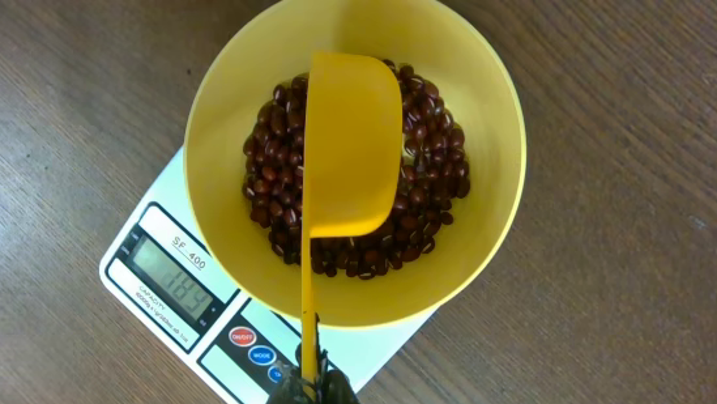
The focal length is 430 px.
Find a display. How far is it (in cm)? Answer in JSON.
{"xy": [171, 279], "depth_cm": 23.1}
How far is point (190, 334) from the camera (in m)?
0.233
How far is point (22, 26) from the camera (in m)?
0.258
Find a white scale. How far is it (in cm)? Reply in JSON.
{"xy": [226, 335], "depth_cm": 22.8}
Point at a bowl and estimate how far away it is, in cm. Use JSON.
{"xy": [412, 32], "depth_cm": 15.7}
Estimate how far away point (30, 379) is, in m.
0.270
